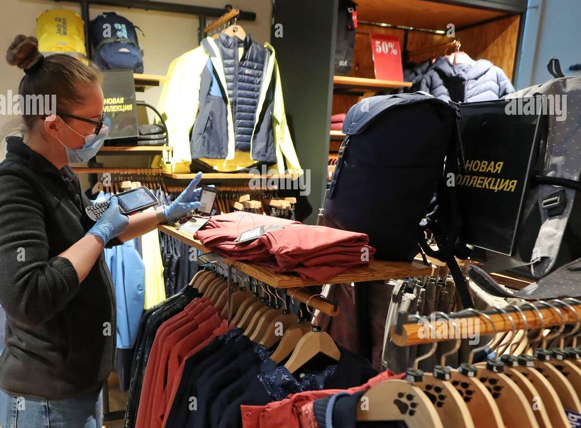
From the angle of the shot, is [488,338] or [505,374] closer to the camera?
[505,374]

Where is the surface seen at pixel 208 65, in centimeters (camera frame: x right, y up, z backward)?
(-53, 95, -279)

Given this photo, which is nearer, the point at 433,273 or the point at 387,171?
the point at 387,171

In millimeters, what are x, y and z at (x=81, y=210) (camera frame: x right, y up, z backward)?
(-661, 12, -1379)

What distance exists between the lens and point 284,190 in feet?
10.4

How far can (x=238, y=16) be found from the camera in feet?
10.4

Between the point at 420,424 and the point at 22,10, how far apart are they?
3192 mm

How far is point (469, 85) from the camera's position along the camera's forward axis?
3030 mm

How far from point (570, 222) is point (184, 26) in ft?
9.52

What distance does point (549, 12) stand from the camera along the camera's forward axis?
461 centimetres

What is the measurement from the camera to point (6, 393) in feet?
3.97

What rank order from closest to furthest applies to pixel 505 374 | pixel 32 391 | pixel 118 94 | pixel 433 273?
pixel 505 374 → pixel 32 391 → pixel 433 273 → pixel 118 94

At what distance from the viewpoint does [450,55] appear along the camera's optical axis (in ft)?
10.4

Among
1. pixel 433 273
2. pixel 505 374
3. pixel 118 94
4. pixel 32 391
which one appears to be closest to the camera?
pixel 505 374

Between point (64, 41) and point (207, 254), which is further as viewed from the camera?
point (64, 41)

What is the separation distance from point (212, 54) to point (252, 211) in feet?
3.41

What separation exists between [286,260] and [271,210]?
6.59ft

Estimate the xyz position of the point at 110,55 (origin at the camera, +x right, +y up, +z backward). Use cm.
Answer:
(-112, 98, -270)

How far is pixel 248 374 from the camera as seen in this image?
3.84 ft

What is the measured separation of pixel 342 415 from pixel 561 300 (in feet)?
1.76

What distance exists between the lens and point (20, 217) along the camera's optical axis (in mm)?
1024

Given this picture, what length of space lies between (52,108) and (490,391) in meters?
1.25

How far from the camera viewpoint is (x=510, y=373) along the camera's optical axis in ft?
2.89
